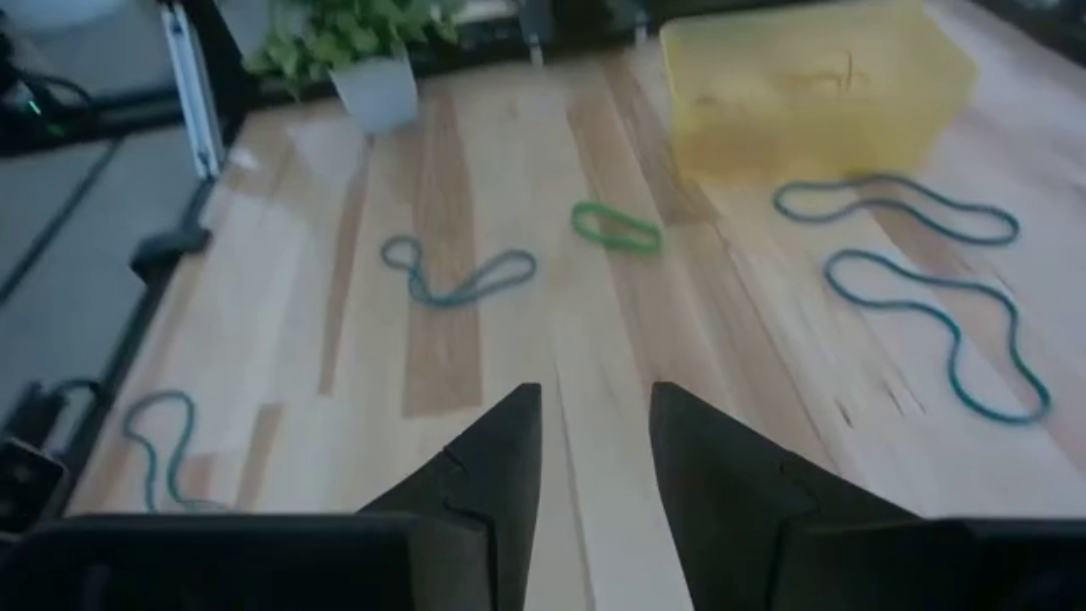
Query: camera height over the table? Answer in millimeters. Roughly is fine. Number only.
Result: 261
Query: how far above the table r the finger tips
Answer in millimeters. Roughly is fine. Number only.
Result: 165
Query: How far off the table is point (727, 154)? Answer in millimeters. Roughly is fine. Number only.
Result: 21
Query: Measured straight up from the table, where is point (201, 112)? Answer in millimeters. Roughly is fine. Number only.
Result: 38
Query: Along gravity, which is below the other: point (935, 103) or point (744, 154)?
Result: point (744, 154)
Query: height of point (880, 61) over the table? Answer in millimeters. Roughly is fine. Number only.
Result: 27
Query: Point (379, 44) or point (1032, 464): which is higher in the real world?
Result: point (379, 44)
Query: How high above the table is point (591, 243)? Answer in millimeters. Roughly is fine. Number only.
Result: 0
